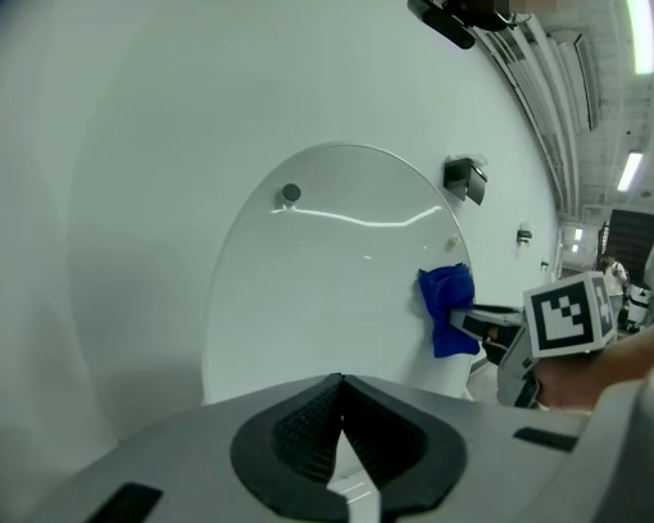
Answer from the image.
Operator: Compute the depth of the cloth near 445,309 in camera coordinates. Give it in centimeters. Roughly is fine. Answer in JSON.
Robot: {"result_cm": 24}
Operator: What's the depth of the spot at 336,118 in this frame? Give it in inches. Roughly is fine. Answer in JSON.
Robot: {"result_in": 18}
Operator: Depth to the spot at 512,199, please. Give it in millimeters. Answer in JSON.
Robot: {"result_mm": 1013}
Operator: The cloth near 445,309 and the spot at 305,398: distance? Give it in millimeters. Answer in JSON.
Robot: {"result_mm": 241}
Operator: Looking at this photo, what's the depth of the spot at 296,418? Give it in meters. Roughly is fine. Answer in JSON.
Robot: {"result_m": 0.06}
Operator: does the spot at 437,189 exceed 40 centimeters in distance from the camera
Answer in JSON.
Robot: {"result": true}
